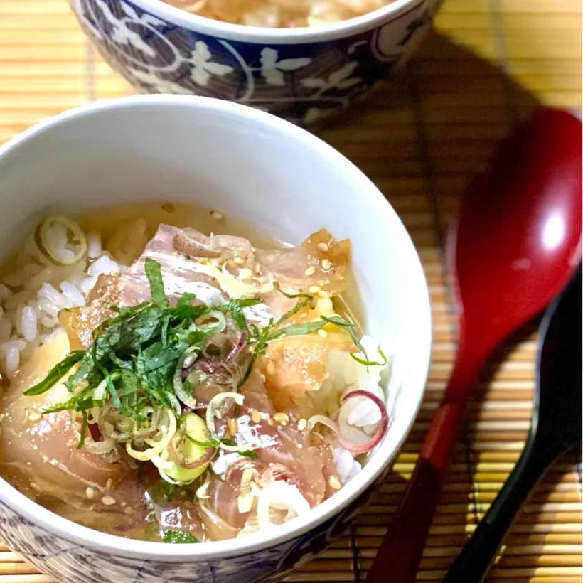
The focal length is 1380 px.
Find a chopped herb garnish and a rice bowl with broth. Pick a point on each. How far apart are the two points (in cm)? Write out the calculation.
Chopped herb garnish: pixel (156, 356), depth ≈ 31.6 cm
Rice bowl with broth: pixel (168, 346), depth ≈ 31.7 cm
Offset across the image ≈ 0.3 cm
Depth offset = 31.7 - 31.6 = 0.1 cm
Total distance = √(offset across the image² + depth offset²) = √(0.3² + 0.1²) = 0.3 cm
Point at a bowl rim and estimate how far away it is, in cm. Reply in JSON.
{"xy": [91, 534], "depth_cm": 27.8}
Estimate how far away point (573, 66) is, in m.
0.447
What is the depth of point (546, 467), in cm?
36.1
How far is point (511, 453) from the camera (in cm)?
37.3
